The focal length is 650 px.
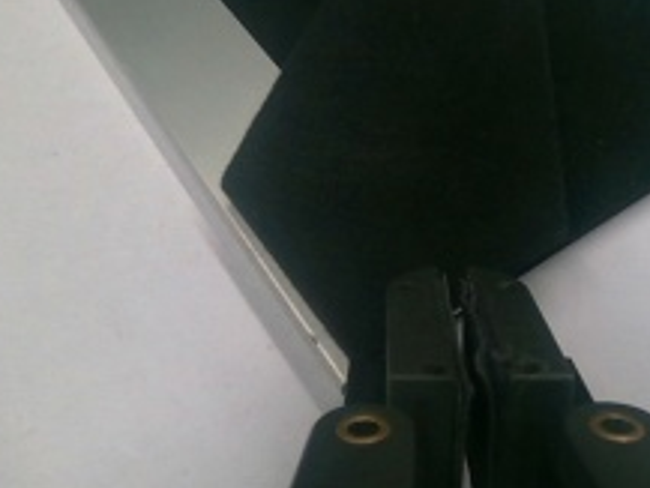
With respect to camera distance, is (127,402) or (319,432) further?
(127,402)

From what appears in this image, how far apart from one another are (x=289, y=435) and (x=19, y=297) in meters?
0.059

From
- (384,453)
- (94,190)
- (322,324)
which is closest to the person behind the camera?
(384,453)

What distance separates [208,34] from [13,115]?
4.8cm

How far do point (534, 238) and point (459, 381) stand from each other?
0.066 meters

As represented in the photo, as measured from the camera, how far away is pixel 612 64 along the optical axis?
152 mm

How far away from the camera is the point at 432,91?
0.485ft

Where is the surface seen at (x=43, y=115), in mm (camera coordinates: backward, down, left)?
(-156, -29, 63)

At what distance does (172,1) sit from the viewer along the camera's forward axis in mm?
174

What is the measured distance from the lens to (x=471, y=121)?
0.470 ft

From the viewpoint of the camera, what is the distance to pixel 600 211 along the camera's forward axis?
0.132 metres

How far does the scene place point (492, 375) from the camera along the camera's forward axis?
0.239 ft

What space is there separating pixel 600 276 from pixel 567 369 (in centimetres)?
6.3

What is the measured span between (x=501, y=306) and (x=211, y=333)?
0.196 ft

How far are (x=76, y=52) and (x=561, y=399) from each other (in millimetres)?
144

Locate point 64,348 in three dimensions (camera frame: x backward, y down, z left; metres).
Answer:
(-0.124, 0.019, 0.047)

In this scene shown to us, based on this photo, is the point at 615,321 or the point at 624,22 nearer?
the point at 615,321

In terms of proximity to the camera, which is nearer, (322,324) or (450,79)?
(322,324)

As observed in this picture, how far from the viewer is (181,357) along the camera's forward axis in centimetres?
12.1

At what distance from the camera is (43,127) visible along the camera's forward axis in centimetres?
15.4

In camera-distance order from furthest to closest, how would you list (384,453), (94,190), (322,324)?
1. (94,190)
2. (322,324)
3. (384,453)

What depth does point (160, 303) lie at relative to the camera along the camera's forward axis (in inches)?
5.02

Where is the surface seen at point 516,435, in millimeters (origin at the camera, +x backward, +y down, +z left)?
(-69, 21, -21)
